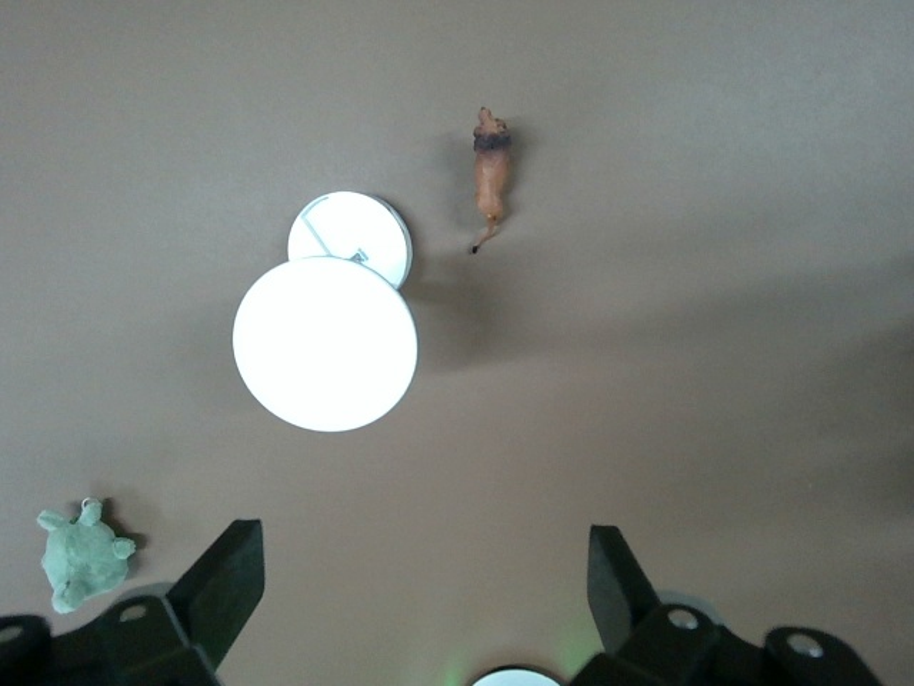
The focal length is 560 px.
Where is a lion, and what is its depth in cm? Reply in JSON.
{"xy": [491, 170], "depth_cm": 48.9}
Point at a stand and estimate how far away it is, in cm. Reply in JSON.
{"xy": [324, 343], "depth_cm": 35.5}
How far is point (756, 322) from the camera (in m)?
0.570
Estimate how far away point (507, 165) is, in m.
0.496
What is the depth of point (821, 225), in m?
0.543
